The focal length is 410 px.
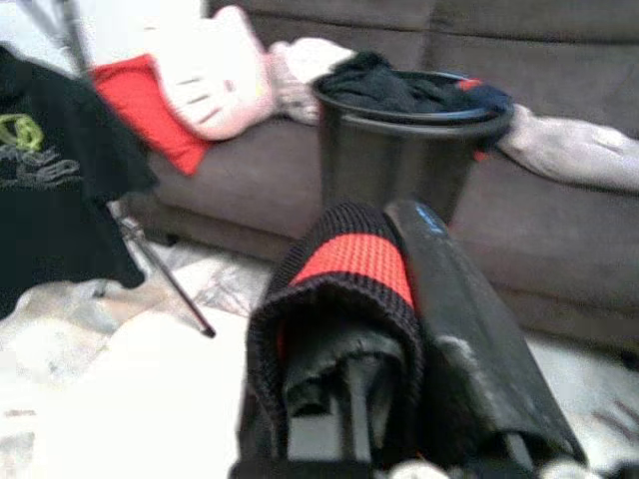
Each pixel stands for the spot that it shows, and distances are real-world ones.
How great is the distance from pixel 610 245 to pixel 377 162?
62.7 centimetres

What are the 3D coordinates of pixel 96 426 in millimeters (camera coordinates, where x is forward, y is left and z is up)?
(897, 504, -423)

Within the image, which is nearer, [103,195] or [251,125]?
[103,195]

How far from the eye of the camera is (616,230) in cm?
88.1

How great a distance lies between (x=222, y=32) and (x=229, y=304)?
0.796 m

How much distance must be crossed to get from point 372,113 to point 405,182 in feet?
0.377

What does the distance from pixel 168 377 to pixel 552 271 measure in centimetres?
95.5

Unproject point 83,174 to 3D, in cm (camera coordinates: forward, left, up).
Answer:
(75.5, 44.9, 11.8)

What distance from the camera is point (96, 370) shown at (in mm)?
1011

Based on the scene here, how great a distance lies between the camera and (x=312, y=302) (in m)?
0.082

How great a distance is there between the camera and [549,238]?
901 millimetres

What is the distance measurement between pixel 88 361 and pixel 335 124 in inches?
35.43

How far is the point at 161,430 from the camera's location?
0.897 meters

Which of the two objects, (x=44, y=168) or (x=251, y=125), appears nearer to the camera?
(x=44, y=168)

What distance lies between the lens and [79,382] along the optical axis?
3.217 feet

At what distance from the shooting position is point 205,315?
1181mm

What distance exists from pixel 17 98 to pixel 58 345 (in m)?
0.685

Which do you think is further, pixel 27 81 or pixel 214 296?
pixel 214 296

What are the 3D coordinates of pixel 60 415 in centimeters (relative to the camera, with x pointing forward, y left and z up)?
(91.2, 59.4, -40.5)

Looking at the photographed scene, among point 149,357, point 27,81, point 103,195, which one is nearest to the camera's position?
point 27,81

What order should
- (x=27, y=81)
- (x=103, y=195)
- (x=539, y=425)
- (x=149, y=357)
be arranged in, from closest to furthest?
(x=539, y=425) < (x=27, y=81) < (x=103, y=195) < (x=149, y=357)

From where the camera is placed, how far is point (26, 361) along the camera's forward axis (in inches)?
40.23

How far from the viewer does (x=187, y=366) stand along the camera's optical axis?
1.036 m
